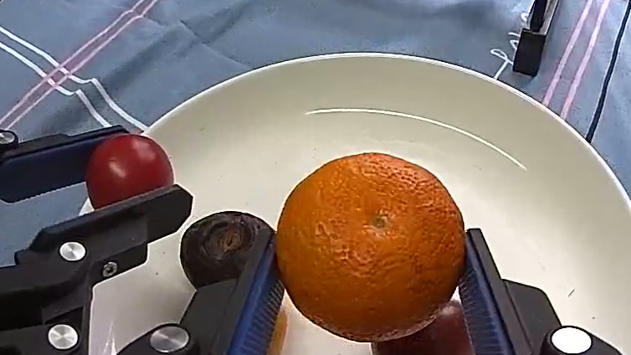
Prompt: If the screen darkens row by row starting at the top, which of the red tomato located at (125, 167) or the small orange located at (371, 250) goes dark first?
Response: the red tomato

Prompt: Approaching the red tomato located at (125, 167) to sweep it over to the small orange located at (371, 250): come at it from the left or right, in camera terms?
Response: left

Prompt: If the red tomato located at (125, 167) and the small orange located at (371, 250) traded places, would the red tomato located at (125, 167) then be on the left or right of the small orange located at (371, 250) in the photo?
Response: right

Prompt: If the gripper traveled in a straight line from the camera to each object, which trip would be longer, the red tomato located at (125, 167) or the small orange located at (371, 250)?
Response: the red tomato

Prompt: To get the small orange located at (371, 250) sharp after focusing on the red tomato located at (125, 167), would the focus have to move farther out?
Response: no

